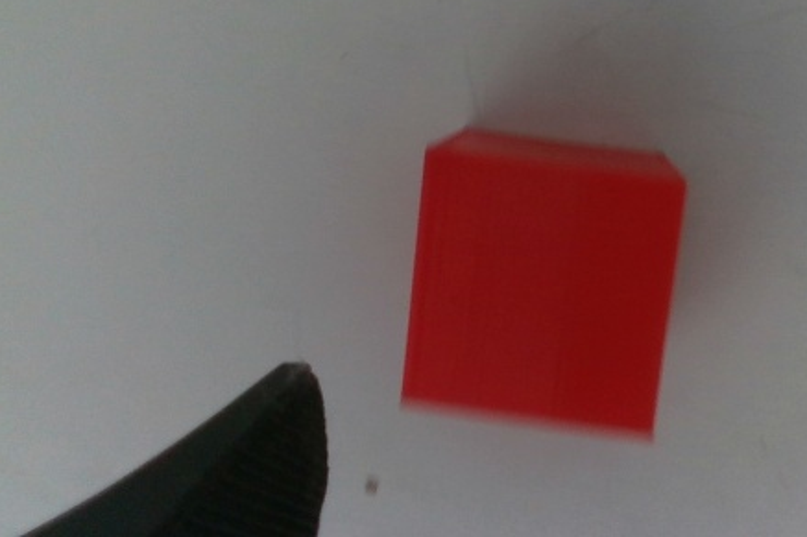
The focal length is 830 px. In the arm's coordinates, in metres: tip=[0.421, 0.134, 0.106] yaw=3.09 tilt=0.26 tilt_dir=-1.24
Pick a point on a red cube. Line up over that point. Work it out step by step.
Red cube: pixel (545, 283)
Going straight down, the gripper lands at: (587, 338)
Gap right in the picture ≈ -0.009 m
Gap up in the picture ≈ 0.012 m
Picture right, in the arm's axes = (cos(yaw), sin(yaw)) = (cos(3.09), sin(3.09)) = (-0.999, 0.052)
Picture up, in the arm's axes = (-sin(yaw), cos(yaw)) = (-0.052, -0.999)
Move = gap right * picture right + gap up * picture up = -0.009 * (-0.999, 0.052) + 0.012 * (-0.052, -0.999) = (0.008, -0.012) m
New position = tip + move = (0.421, 0.134) + (0.008, -0.012) = (0.429, 0.122) m
Length of the move = sqrt(0.008^2 + (-0.012)^2) = 0.014 m
Lined up already (within 0.02 m)? 0.014 < 0.02, so yes
